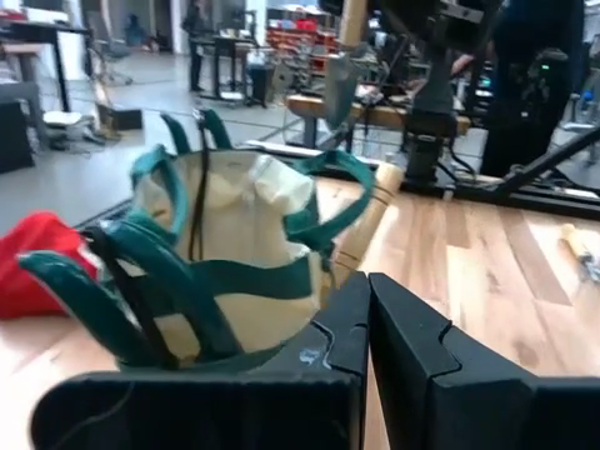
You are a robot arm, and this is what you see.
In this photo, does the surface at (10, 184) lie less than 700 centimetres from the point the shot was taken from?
Yes
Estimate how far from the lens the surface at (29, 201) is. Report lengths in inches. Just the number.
110.6
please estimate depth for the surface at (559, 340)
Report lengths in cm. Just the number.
37.2
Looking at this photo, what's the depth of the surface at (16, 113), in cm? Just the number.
329.4
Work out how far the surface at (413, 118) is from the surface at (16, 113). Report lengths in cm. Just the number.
359.9
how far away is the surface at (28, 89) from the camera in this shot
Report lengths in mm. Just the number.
3458
